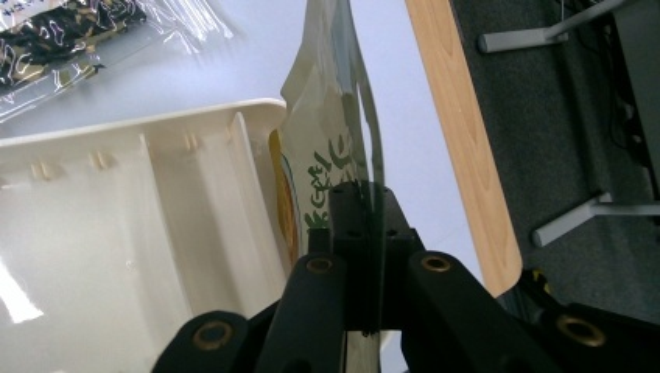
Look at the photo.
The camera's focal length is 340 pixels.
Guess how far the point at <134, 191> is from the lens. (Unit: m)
0.203 meters or so.

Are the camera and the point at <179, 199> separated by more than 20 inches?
no

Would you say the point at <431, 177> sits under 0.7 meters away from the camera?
yes

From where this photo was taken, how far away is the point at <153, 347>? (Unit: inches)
8.0 inches, roughly.

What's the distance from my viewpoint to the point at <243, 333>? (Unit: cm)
Around 5.6 centimeters.

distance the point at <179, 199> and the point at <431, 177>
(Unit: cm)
20.7 centimeters

